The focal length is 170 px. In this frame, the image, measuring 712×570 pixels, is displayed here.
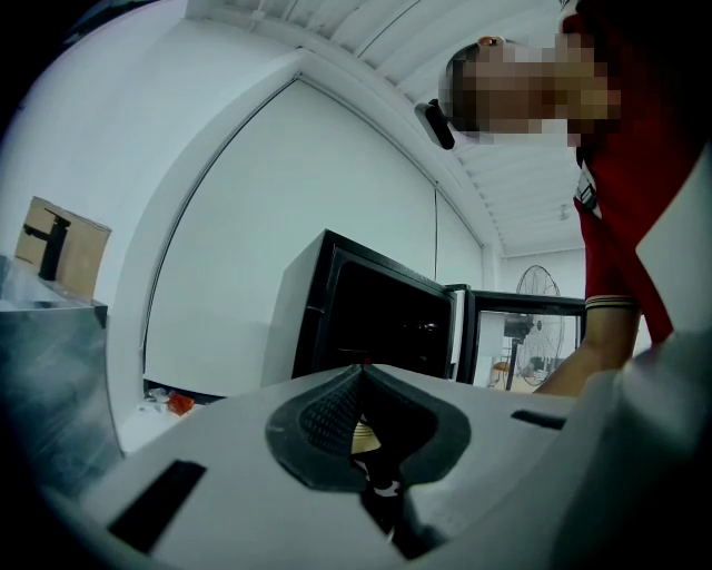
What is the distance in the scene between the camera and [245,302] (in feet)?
2.13

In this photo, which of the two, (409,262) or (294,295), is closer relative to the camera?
(294,295)

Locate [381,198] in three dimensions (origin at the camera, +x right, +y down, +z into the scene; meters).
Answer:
(0.180, -0.667, 1.208)

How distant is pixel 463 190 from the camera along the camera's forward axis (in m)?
1.86

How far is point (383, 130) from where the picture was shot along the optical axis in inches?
50.59

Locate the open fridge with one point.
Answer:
[377, 317]

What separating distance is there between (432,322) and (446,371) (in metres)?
0.13

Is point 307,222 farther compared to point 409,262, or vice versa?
point 409,262

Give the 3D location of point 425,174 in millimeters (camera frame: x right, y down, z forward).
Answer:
(791, -1293, 1675)

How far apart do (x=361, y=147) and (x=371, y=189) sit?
408mm

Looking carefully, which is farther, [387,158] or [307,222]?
[387,158]

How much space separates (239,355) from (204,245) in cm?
49.6

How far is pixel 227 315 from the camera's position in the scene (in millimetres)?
597

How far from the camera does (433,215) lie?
1698 mm

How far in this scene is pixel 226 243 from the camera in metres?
0.61

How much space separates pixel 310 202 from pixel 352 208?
0.28 m

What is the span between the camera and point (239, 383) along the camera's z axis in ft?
1.93

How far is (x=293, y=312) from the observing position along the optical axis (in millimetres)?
257
